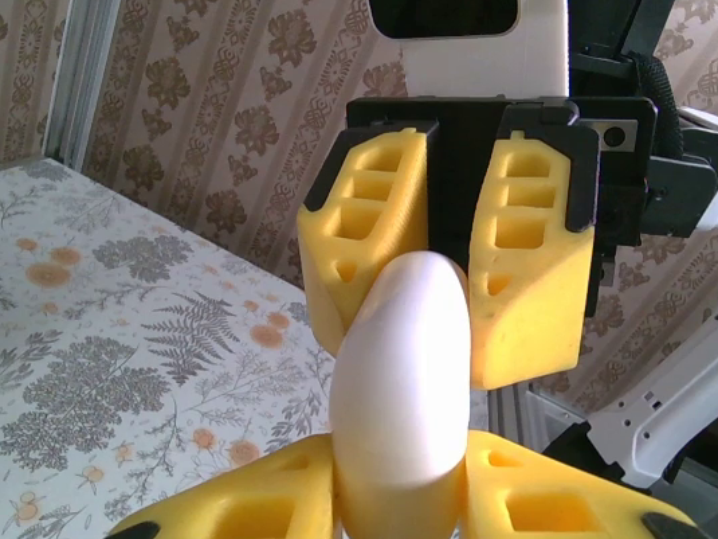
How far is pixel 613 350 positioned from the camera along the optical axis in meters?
0.761

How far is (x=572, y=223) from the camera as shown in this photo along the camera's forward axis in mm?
105

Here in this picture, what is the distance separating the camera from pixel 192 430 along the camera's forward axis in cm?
47.8

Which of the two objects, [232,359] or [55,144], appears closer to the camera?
[232,359]

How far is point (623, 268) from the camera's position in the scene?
71.1cm

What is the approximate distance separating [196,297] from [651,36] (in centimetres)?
55.0

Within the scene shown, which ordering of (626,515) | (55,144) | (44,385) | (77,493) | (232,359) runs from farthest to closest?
(55,144) > (232,359) > (44,385) > (77,493) > (626,515)

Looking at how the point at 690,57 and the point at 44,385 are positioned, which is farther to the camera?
the point at 690,57

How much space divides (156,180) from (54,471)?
50.9cm

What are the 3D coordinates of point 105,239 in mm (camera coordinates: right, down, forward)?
(-310, -36, 655)

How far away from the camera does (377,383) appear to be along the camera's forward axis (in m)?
0.073

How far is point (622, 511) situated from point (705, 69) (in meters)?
0.710

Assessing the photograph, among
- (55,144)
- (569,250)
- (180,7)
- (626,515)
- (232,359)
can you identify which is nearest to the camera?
(626,515)

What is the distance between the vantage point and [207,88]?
2.426ft

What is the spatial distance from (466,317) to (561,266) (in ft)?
0.078

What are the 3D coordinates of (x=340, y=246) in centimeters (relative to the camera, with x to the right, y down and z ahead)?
(-0.4, -0.5, 11.6)

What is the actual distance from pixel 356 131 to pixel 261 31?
62.5 centimetres

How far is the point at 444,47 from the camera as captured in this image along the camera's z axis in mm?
151

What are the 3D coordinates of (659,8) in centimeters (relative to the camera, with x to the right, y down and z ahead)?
(12.2, -10.6, 20.4)

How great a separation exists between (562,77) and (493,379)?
99mm

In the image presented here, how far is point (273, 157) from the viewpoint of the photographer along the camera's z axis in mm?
758

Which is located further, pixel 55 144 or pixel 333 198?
pixel 55 144

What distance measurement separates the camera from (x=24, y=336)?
486 mm
